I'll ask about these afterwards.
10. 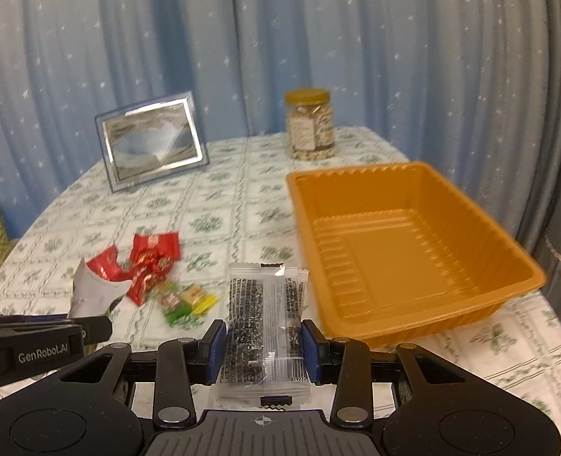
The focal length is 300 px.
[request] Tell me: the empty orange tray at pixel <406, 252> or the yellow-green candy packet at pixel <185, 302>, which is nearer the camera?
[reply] the yellow-green candy packet
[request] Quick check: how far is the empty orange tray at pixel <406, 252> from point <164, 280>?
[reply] 29.2 cm
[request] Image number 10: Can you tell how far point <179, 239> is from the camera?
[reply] 41.8 cm
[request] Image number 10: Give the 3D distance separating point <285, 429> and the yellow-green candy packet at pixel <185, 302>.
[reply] 27.0 cm
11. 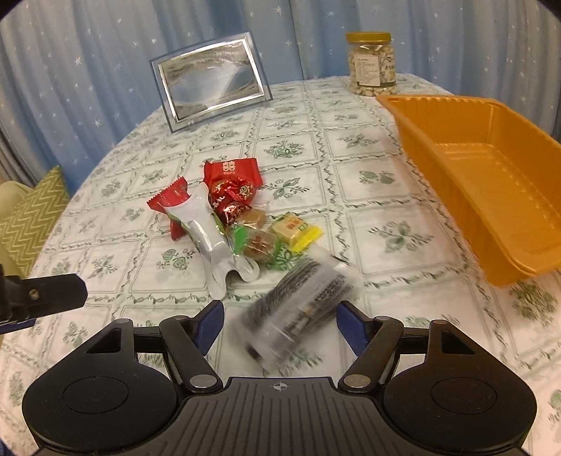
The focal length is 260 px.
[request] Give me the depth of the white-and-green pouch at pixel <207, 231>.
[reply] 21.0 cm
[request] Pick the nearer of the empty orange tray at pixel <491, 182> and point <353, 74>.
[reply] the empty orange tray at pixel <491, 182>
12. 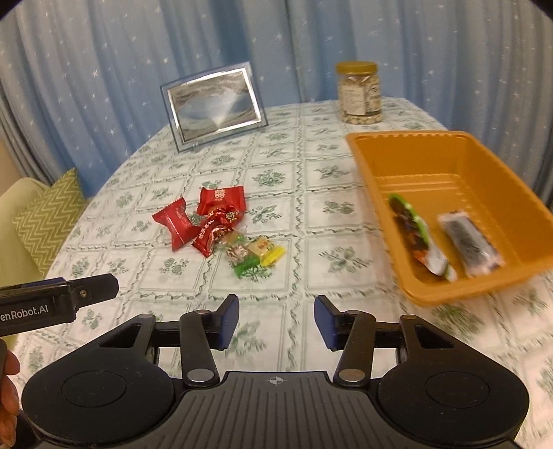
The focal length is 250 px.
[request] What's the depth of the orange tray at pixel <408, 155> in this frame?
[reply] 33.3 cm
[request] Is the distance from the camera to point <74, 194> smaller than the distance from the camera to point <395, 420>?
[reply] no
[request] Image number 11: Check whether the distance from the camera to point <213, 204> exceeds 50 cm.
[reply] no
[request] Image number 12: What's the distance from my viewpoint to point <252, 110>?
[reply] 54.5 cm
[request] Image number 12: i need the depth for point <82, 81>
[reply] 65.0 cm
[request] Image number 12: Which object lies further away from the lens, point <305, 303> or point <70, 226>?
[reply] point <70, 226>
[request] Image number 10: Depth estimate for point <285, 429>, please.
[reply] 5.1 cm
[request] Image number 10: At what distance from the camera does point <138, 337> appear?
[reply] 27.4 cm
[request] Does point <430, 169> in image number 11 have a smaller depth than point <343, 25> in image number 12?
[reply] yes
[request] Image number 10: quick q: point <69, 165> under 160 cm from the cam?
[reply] yes
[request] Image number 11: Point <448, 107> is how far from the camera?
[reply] 25.8 cm
